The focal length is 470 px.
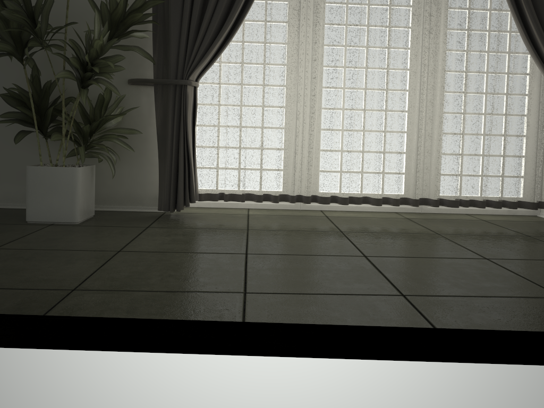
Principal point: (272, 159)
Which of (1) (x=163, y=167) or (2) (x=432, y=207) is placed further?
(2) (x=432, y=207)

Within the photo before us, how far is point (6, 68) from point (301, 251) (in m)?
2.59

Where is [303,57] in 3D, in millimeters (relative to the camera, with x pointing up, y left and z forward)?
(746, -231, 3430)

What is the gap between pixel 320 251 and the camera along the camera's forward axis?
2.39 metres

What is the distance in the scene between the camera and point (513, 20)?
346cm

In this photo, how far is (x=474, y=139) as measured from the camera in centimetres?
351

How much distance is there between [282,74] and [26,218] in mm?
1938

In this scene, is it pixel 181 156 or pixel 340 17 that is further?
pixel 340 17

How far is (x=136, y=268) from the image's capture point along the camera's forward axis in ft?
6.52

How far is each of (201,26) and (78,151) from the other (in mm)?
1139

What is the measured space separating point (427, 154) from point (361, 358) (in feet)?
7.90

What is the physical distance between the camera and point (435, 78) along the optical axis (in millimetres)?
3537

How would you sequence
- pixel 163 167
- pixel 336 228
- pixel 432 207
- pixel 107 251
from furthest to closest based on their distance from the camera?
pixel 432 207, pixel 163 167, pixel 336 228, pixel 107 251

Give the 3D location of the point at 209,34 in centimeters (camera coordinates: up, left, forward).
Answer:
(85, 42, 317)

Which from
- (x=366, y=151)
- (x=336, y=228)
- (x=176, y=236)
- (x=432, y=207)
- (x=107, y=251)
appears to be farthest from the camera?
(x=432, y=207)

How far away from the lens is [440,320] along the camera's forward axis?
1.50 meters

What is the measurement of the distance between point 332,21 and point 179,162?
1.50 meters

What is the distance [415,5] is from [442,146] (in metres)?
1.07

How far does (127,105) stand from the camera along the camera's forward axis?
11.4 feet

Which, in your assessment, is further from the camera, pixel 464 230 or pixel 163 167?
pixel 163 167

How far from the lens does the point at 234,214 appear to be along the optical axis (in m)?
3.46

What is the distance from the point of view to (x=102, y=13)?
290 cm

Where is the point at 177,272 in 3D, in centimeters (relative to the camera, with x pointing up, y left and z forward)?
(-47, 39, 194)
